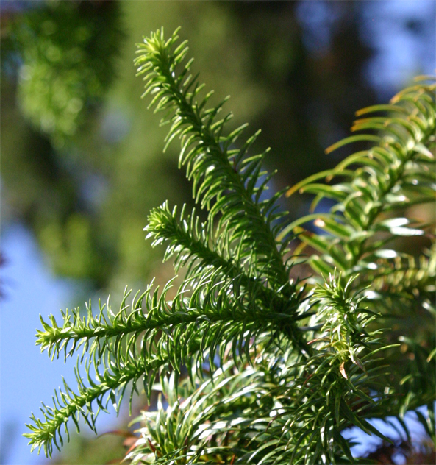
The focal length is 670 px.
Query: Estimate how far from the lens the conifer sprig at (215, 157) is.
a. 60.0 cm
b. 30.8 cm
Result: b
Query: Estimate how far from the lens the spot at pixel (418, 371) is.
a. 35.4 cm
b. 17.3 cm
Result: a
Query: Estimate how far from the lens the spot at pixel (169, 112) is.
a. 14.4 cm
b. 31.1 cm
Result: b
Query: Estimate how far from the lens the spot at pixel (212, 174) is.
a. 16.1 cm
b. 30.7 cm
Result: b
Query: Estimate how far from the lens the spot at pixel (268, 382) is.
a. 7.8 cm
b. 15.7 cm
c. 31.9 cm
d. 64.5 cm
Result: c
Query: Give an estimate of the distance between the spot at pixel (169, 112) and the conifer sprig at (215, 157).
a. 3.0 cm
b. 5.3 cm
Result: a
